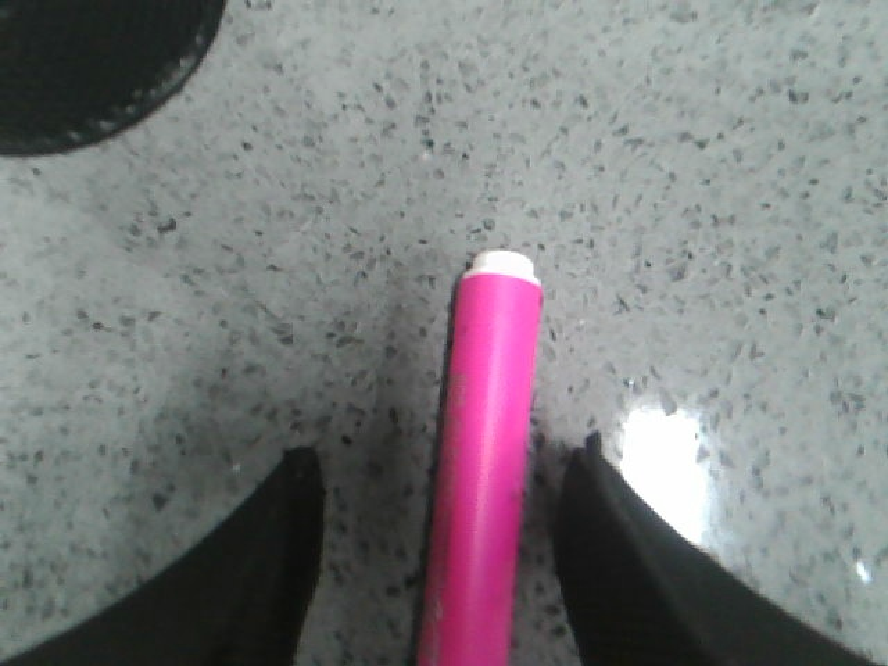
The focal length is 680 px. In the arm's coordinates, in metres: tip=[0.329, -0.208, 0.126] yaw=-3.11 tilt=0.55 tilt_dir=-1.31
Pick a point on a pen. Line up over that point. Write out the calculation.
Pen: at (486, 472)
Where the gripper would land: (444, 498)
Gap right in the picture ≈ 0.007 m
Gap up in the picture ≈ 0.005 m
Picture right, in the arm's axes = (cos(yaw), sin(yaw)) = (cos(-3.11), sin(-3.11)) = (-1.000, -0.032)
Picture up, in the arm's axes = (-sin(yaw), cos(yaw)) = (0.032, -1.000)
Move = gap right * picture right + gap up * picture up = 0.007 * (-1.000, -0.032) + 0.005 * (0.032, -1.000) = (-0.007, -0.005) m
Goal = tip + move = (0.329, -0.208) + (-0.007, -0.005) = (0.322, -0.213) m
Length of the move = sqrt((-0.007)^2 + (-0.005)^2) = 0.009 m
Lined up to begin with (within 0.02 m)? 0.009 < 0.02, so yes
